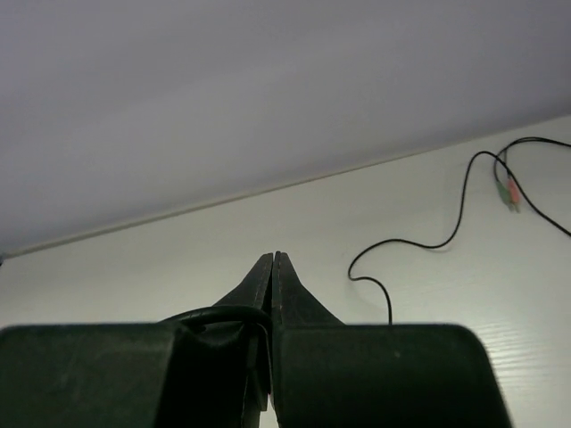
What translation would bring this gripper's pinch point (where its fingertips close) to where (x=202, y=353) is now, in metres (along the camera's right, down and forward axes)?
(-0.005, -0.003, -0.108)

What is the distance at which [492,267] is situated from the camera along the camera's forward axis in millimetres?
410

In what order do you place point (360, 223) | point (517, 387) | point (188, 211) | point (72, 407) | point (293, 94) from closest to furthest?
point (72, 407) < point (517, 387) < point (293, 94) < point (360, 223) < point (188, 211)

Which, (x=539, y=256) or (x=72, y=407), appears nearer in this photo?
(x=72, y=407)

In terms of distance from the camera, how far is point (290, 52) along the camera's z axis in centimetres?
41.8

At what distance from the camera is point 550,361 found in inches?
13.48

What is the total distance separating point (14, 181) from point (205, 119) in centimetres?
36.2

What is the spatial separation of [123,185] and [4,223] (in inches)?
11.34

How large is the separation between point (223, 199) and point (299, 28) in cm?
32.9

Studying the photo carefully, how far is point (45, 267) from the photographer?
0.69 metres

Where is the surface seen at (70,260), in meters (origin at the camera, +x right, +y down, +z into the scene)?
(-0.416, 0.085, 0.671)

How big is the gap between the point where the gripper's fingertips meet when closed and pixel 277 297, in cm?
5.3

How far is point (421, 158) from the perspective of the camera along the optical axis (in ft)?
1.76

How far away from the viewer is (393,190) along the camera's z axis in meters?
0.52

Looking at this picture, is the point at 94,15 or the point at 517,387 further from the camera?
the point at 94,15

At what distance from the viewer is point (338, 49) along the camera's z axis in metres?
0.42

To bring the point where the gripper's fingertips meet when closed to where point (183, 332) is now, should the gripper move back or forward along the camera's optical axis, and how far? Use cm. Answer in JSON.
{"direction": "back", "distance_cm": 11.3}

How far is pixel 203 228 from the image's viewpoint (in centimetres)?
60.5

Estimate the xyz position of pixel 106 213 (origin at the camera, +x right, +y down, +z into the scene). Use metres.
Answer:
(-0.346, -0.006, 0.671)

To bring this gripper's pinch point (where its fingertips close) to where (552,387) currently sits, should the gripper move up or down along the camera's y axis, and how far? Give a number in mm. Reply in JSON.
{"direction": "down", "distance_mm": 143}

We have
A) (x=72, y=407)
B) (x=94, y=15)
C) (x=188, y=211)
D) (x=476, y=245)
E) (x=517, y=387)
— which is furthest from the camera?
(x=188, y=211)

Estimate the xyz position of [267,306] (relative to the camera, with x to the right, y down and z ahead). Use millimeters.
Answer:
(-5, 23, 92)

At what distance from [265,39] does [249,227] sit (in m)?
0.28

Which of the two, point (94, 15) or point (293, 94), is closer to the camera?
point (94, 15)

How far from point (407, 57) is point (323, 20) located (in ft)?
0.38

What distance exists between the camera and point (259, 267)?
0.13 metres

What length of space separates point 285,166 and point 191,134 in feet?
0.51
